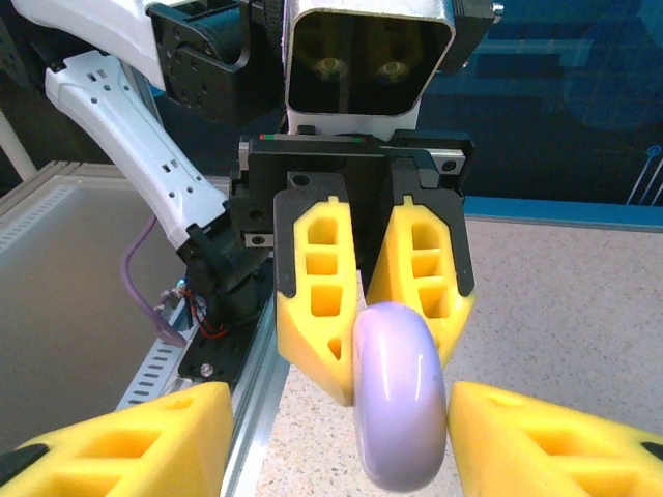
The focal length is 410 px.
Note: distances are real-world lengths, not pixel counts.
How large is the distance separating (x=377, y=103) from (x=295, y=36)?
36 millimetres

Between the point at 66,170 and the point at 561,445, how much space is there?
97.5 centimetres

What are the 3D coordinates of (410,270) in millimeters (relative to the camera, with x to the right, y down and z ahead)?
(26, 6, 134)

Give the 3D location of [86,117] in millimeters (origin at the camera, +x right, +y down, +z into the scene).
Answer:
(-226, -124, 368)

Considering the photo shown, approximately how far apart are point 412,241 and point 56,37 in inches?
15.27

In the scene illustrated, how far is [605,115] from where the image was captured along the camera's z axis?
586 mm

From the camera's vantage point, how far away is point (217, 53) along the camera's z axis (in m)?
0.226

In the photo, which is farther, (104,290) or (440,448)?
(104,290)

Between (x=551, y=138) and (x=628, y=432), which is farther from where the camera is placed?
(x=551, y=138)

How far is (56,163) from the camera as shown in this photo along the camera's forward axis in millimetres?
857

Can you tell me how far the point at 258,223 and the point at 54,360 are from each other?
17.57 inches

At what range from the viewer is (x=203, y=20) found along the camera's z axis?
233 millimetres

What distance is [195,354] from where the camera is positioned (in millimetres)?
460

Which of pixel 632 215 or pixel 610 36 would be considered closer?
pixel 610 36

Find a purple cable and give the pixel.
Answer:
(128, 273)

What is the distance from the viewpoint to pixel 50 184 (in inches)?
30.88

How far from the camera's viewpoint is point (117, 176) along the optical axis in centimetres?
79.1

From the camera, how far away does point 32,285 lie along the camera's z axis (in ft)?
1.885
